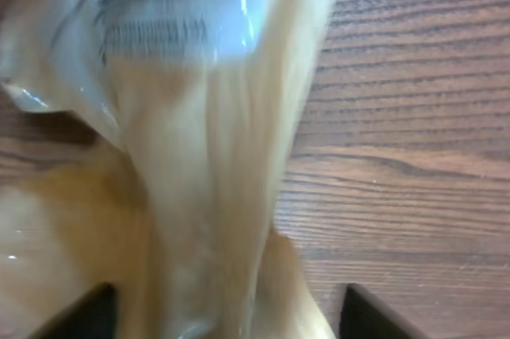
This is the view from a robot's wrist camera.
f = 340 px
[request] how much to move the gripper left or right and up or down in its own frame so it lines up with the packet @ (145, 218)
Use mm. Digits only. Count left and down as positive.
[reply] [40, 22]
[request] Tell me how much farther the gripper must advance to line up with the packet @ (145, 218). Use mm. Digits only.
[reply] 79
